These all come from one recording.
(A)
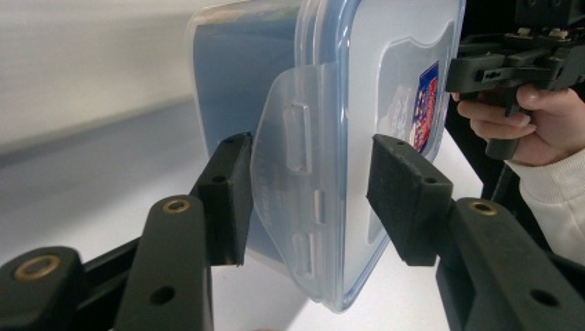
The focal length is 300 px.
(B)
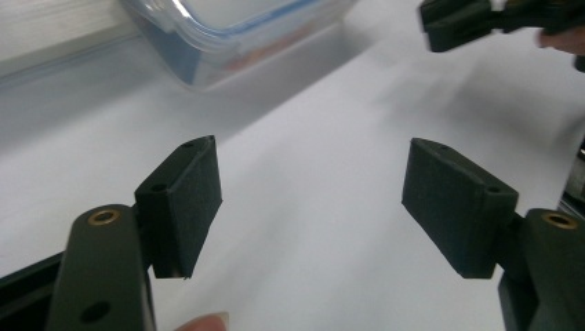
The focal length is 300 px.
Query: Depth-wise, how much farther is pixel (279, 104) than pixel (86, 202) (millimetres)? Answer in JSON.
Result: {"value_mm": 66}
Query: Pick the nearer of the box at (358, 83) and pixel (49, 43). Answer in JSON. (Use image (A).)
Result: {"value": "box at (358, 83)"}
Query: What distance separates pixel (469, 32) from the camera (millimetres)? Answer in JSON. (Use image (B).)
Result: {"value_mm": 199}
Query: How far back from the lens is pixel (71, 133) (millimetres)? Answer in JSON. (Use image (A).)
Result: {"value_mm": 146}
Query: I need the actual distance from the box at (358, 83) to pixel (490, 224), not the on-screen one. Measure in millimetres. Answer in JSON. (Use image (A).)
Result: {"value_mm": 64}
